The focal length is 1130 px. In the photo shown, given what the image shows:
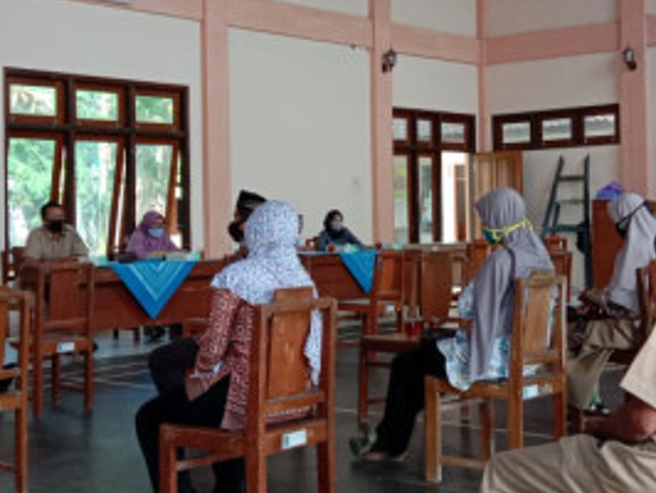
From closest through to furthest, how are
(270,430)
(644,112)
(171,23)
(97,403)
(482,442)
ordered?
(270,430) < (482,442) < (97,403) < (171,23) < (644,112)

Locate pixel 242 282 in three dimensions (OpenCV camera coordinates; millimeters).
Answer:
(-267, 111, 3578)

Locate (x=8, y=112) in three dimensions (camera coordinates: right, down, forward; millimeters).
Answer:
(-2657, -1122, 9444)

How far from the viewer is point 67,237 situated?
357 inches

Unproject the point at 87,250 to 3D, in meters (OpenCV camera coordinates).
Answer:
(-2.02, 0.03, 9.57)

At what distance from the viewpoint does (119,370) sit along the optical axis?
7968mm

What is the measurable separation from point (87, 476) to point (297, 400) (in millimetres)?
1591

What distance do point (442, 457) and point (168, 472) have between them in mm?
1442

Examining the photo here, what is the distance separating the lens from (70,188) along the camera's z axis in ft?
32.9

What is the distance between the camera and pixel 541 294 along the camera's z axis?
4503 millimetres

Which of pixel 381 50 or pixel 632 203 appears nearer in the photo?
pixel 632 203

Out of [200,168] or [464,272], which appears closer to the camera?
[464,272]

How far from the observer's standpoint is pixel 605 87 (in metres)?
13.0

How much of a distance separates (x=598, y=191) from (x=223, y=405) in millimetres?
9778

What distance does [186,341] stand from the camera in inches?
174

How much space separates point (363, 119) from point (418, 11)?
1.66 meters

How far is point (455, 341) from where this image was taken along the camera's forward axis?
453 cm

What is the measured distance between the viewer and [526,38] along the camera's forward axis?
44.9 feet

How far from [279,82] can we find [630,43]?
13.5 ft

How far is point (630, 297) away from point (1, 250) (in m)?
5.87

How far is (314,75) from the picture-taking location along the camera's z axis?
11963 millimetres

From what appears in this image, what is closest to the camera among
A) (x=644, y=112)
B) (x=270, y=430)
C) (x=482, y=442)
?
(x=270, y=430)
